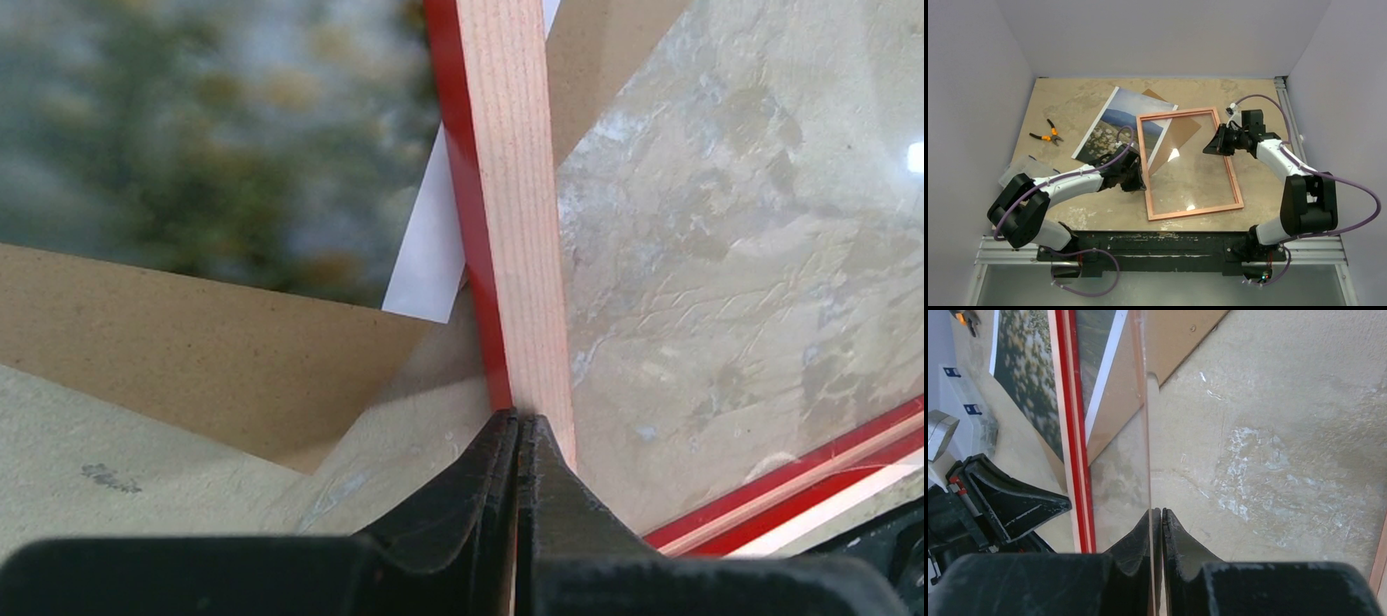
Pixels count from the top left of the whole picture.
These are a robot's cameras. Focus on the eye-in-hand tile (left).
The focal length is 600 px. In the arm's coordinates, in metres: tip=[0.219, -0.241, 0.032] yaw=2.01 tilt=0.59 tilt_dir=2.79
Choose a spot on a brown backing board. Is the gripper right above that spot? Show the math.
Brown backing board: at (187, 349)
Going straight down, the gripper lands at: (493, 388)
Error right in the picture ≈ -0.067 m
Error up in the picture ≈ 0.026 m
Picture right, in the arm's axes = (cos(yaw), sin(yaw)) = (cos(2.01), sin(2.01)) = (-0.425, 0.905)
Picture up, in the arm's axes = (-sin(yaw), cos(yaw)) = (-0.905, -0.425)
Move = error right × picture right + error up × picture up = -0.067 × (-0.425, 0.905) + 0.026 × (-0.905, -0.425) = (0.005, -0.072) m
Target = tip + move = (0.219, -0.241) + (0.005, -0.072) = (0.224, -0.313) m
Distance to move = √(0.005² + (-0.072)²) = 0.072 m
Lined up (within 0.02 m)? 0.072 ≥ 0.02, so no
